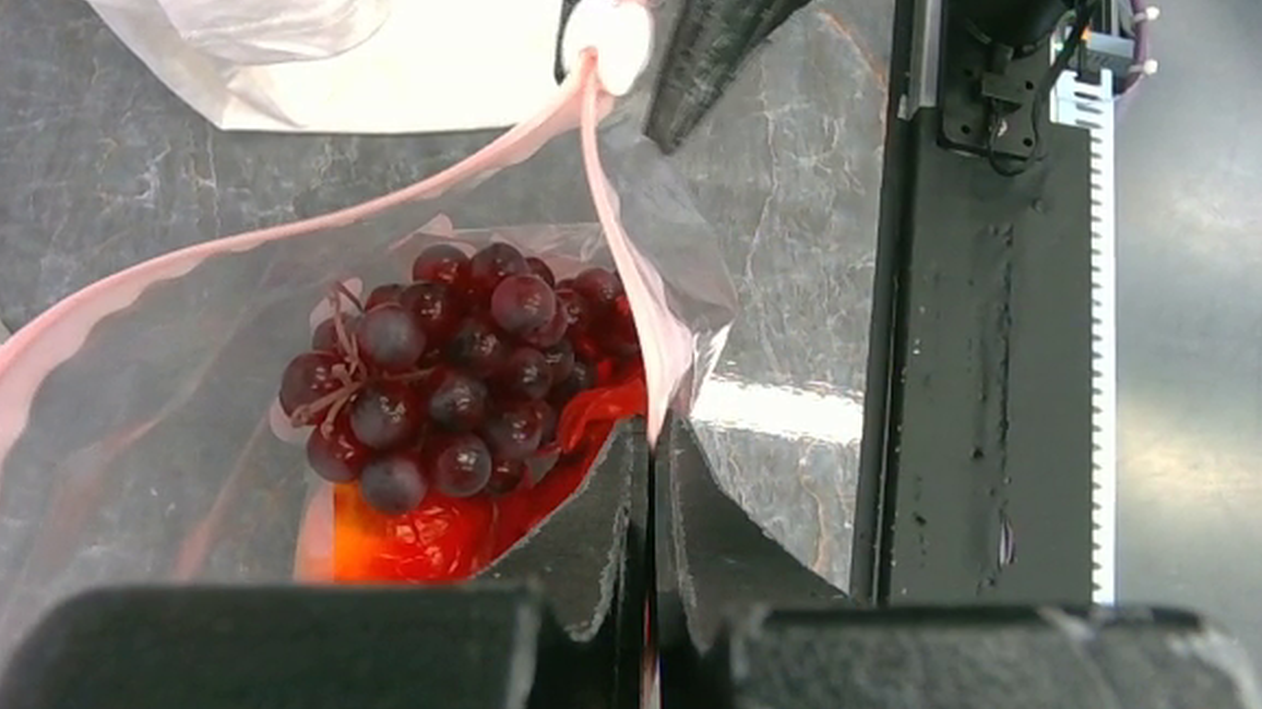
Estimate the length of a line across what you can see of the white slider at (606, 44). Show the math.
True size ≈ 1.6 cm
Opposite edges: (566, 33), (648, 56)
Size in pixels = √((648 − 566)² + (56 − 33)²) = 85 px
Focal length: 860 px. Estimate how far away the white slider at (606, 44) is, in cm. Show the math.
Distance = focal length × true size ÷ size in pixels = 860 × 1.6 ÷ 85 = 16.2 cm
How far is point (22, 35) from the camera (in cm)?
46.6
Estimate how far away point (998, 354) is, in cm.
48.9
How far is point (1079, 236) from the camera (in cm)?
51.5
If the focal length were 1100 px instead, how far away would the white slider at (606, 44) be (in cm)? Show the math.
Distance = focal length × true size ÷ size in pixels = 1100 × 1.6 ÷ 85 = 20.7 cm
